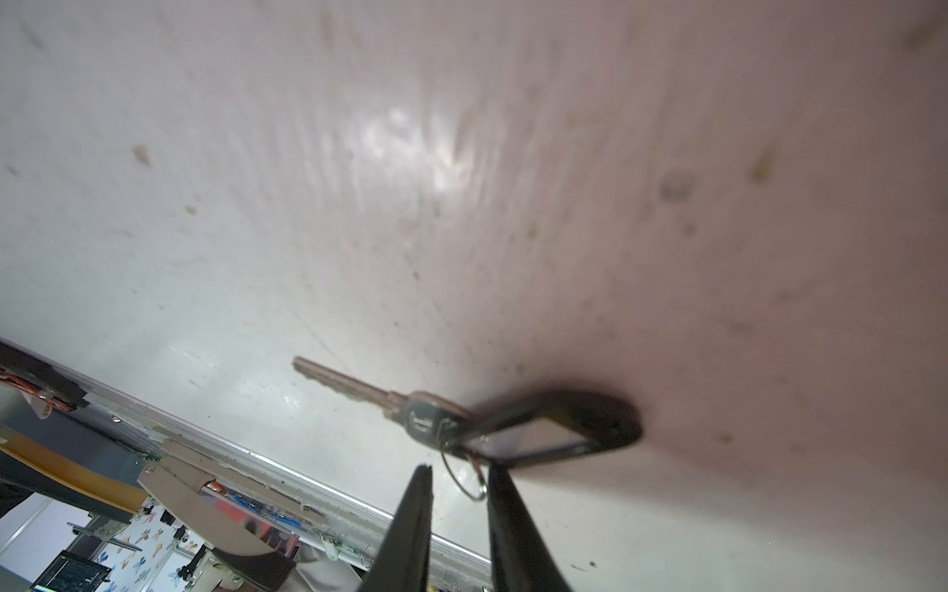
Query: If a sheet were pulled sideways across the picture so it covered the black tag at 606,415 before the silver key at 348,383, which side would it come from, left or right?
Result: right
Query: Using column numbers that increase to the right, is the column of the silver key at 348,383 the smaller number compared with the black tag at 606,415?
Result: yes
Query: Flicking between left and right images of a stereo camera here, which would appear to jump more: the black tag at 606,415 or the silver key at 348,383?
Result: the black tag
